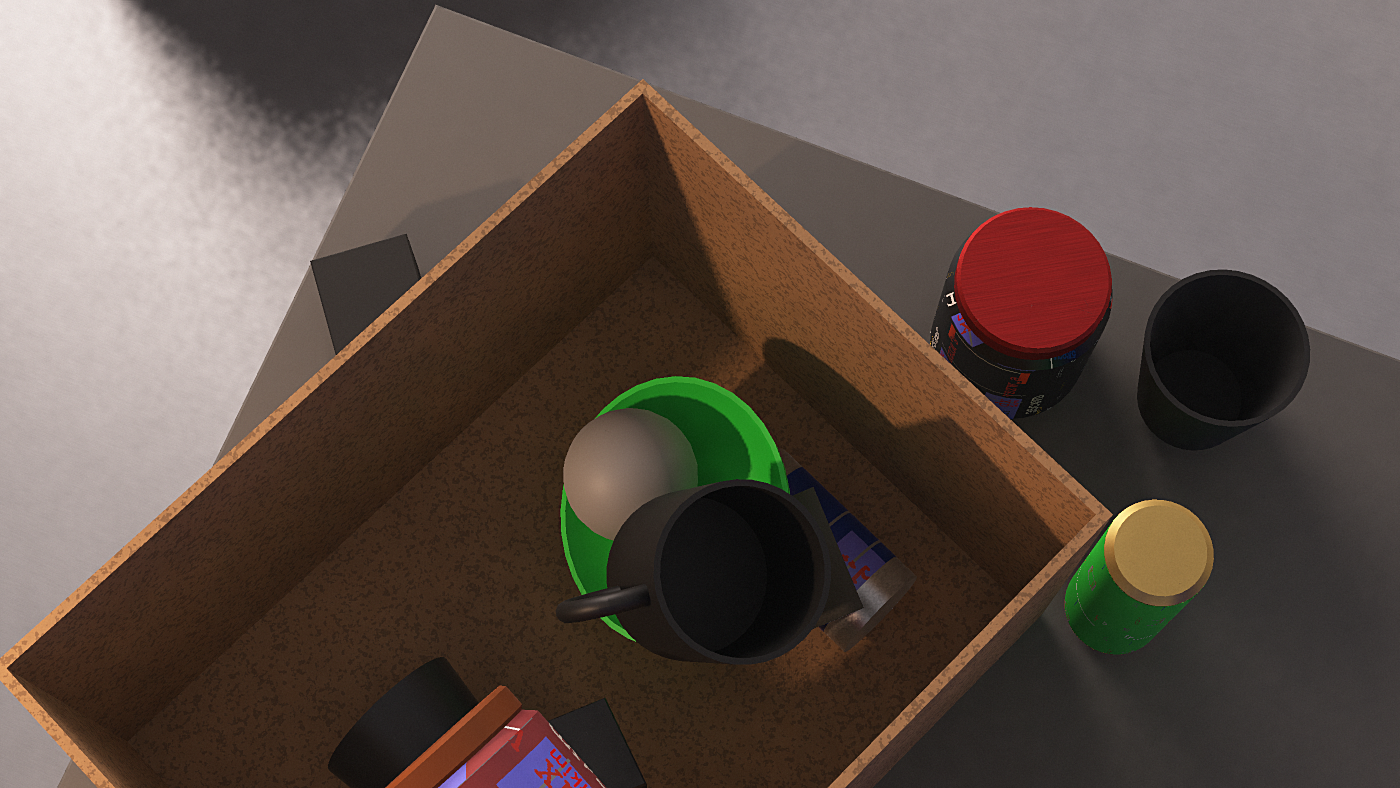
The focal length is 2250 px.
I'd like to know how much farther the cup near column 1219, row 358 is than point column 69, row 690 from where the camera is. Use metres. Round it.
0.19 m
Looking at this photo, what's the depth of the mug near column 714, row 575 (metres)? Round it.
1.10 m
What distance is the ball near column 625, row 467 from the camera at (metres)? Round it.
1.12 m
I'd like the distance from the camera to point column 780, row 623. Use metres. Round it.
1.05 m
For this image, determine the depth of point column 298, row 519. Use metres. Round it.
1.14 m
